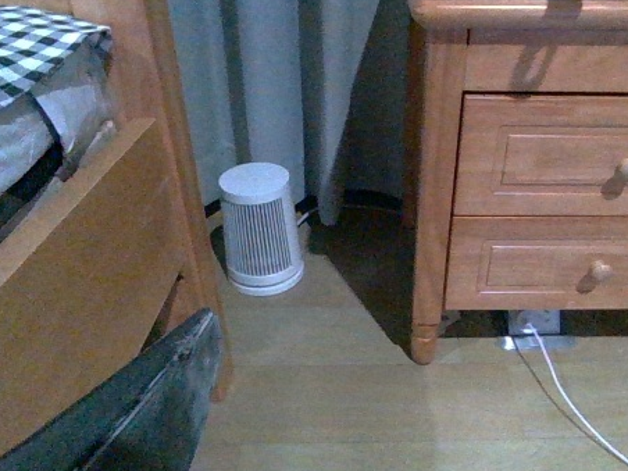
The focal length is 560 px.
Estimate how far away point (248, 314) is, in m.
0.880
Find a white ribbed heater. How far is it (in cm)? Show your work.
Position in the image: (261, 228)
Endpoints: (250, 163), (269, 295)
Apparent span = √((269 − 250)² + (295 − 163)²) = 133 px
Real span ≈ 22.0 cm
Distance from the camera = focal length × real span / apparent span = 560 × 22.0 / 133 = 92.6 cm
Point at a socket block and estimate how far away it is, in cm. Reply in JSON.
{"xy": [536, 324], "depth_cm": 85.9}
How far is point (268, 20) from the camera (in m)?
0.866
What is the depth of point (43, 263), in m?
0.338
